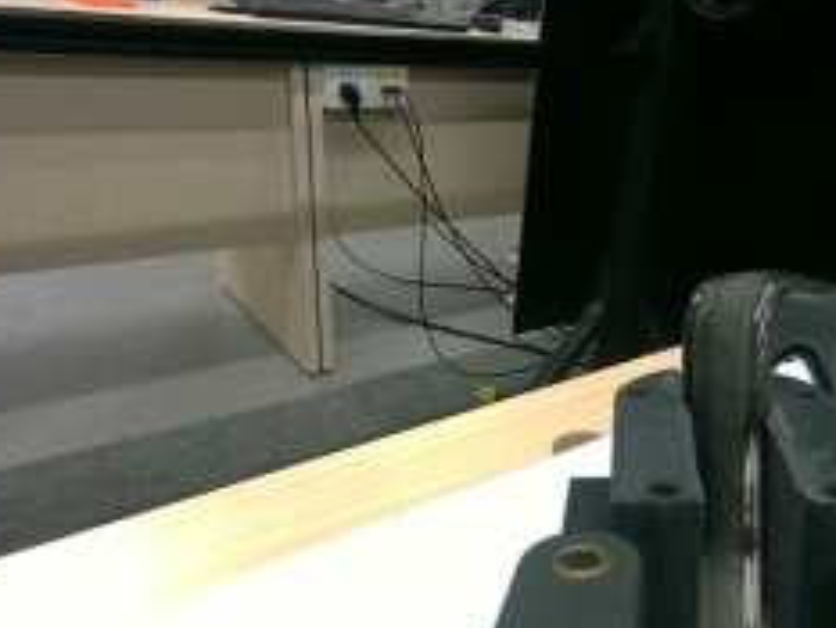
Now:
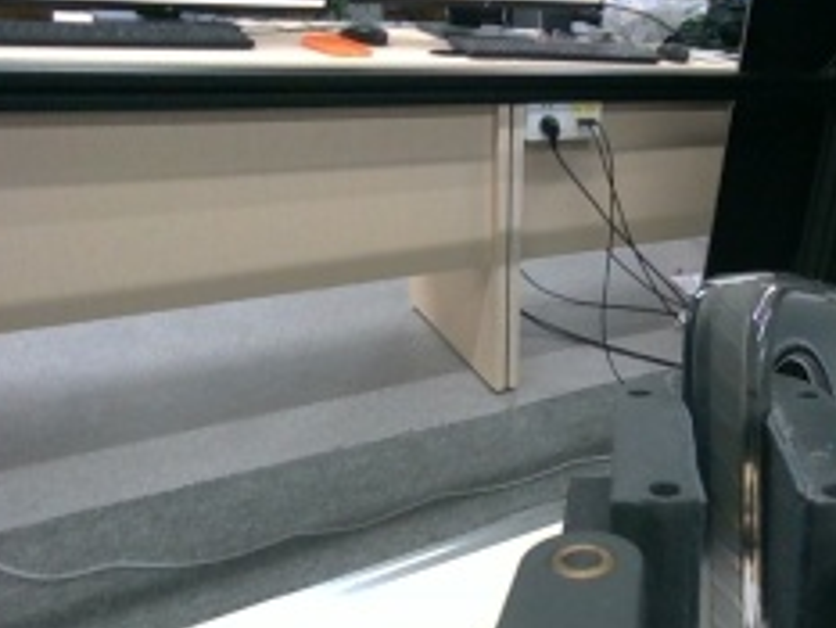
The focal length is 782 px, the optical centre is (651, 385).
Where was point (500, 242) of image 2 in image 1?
[303, 215]
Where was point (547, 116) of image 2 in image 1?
[346, 83]
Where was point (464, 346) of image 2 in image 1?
[276, 327]
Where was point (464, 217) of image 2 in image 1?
[259, 188]
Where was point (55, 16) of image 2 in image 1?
out of view
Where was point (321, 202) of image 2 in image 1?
[83, 169]
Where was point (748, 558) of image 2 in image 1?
moved
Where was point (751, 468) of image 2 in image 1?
moved
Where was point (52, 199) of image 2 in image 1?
out of view
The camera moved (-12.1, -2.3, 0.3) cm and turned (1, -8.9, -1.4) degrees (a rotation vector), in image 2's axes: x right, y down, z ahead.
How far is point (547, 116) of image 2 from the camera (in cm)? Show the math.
Match in image 1: (346, 83)
Lens distortion: small
Corrected for the turn = (346, 83) rotated by (-1, 8.9, 1.4) degrees = (487, 106)
Shift in x = 487 - 547 = -60 px
Pixels from centre = 487 - 651 = -164 px
Depth = (focal length * move right - pixels from centre * move ahead) / shift = (782 * (-12.1) - (-164) * 0.3) / (-60) = (-9462.2 - (-49.2)) / (-60) = -9413 / (-60) = 156.9 cm
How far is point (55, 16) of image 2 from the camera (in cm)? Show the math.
Match in image 1: out of view, so can't triangulate
Estimated depth ~ 138.5 cm
